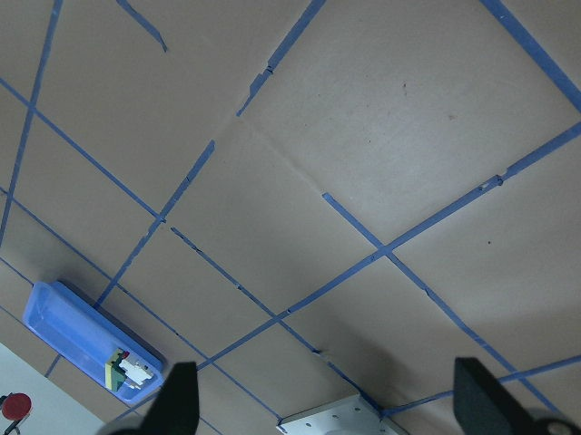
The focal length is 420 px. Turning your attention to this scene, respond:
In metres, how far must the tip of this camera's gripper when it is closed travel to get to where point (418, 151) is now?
0.316

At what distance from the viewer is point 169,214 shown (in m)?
0.623

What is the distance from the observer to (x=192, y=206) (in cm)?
59.6

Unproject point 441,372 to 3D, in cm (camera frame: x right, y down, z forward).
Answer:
(21.1, 22.0, 59.7)

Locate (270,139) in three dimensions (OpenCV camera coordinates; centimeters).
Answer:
(-2.6, -9.0, 48.4)

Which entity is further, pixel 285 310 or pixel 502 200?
pixel 285 310

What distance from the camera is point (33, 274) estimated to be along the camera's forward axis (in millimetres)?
903

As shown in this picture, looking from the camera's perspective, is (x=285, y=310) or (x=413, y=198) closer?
(x=413, y=198)

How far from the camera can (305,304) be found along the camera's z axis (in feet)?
2.048

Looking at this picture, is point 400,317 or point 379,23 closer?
point 379,23

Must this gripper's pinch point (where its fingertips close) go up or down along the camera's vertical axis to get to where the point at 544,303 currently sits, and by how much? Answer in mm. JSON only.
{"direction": "down", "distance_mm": 38}

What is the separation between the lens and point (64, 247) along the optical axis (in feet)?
2.599

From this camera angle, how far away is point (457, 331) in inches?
21.30

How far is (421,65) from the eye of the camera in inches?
14.95

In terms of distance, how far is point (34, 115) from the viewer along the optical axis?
614 mm

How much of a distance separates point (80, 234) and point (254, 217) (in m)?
0.373

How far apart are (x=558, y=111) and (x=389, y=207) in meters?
0.184

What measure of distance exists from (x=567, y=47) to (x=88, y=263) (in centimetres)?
78.5

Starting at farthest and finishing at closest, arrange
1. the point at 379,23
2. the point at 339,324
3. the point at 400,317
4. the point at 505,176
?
the point at 339,324 → the point at 400,317 → the point at 505,176 → the point at 379,23

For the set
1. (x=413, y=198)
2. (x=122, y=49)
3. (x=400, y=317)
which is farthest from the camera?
(x=400, y=317)

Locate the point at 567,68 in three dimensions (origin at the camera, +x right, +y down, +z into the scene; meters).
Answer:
(0.223, -0.121, 0.340)

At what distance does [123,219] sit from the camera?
67.3cm

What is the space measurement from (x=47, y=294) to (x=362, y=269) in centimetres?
72.5

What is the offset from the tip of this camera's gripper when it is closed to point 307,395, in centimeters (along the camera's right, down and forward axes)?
(1.5, 26.5, 60.3)

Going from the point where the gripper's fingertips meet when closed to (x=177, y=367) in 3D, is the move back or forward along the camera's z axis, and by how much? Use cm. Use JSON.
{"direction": "back", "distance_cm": 2.1}

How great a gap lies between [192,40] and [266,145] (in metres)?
0.136

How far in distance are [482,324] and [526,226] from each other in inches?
6.08
